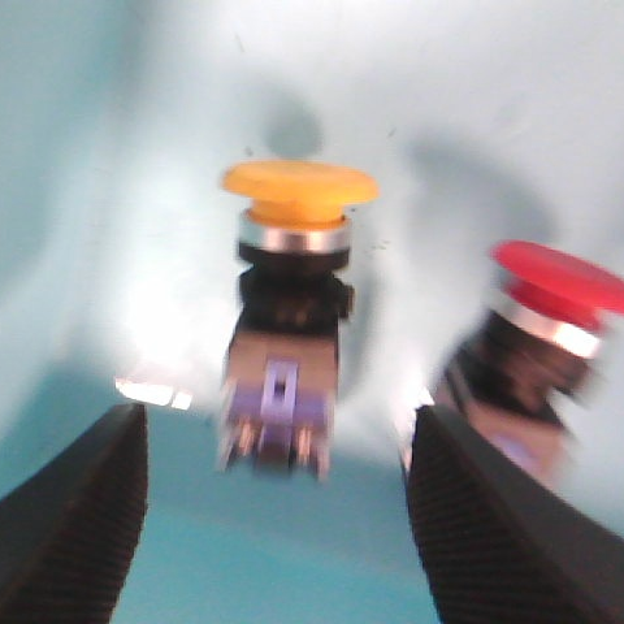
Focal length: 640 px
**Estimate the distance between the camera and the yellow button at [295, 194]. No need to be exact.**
6 inches.

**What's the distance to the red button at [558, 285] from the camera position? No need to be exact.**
6 inches.

